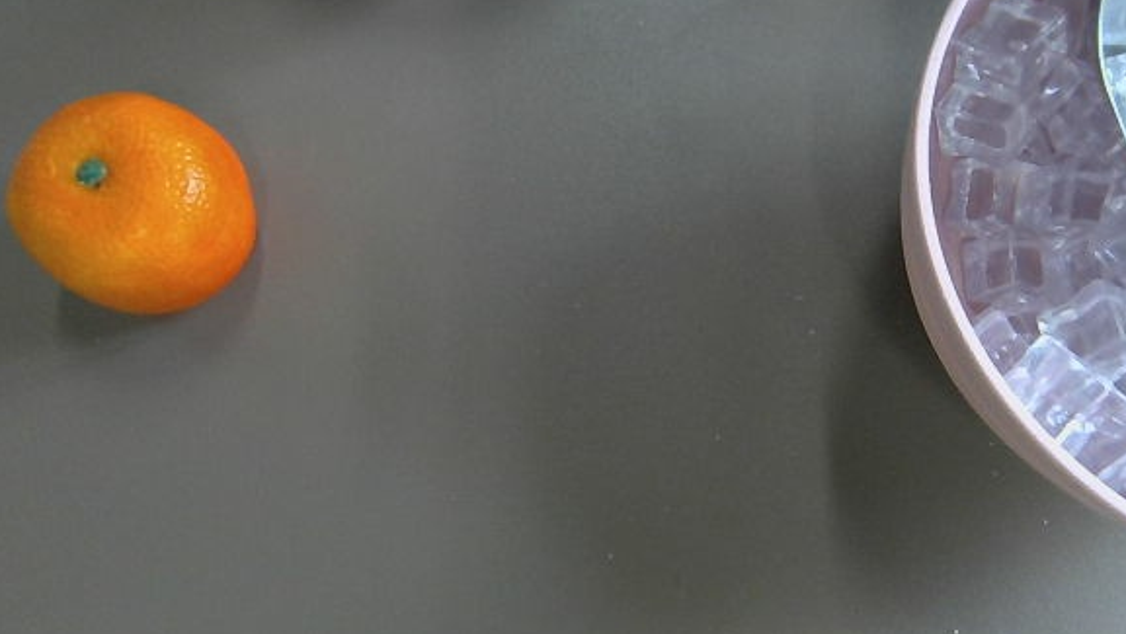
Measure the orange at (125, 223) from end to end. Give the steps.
Physical span: about 6.8 cm
Edge pixels: (88, 298), (182, 109)
Apparent span = sqrt((182 - 88)^2 + (298 - 109)^2) = 211 px
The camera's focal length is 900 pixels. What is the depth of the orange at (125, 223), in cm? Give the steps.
Distance from the camera = focal length * physical span / apparent span = 900 * 6.8 / 211 = 29.0 cm
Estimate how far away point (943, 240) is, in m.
0.298
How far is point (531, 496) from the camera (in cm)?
30.9
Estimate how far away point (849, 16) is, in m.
0.337
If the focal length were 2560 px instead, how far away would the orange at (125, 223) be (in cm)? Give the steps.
Distance from the camera = focal length * physical span / apparent span = 2560 * 6.8 / 211 = 82.5 cm
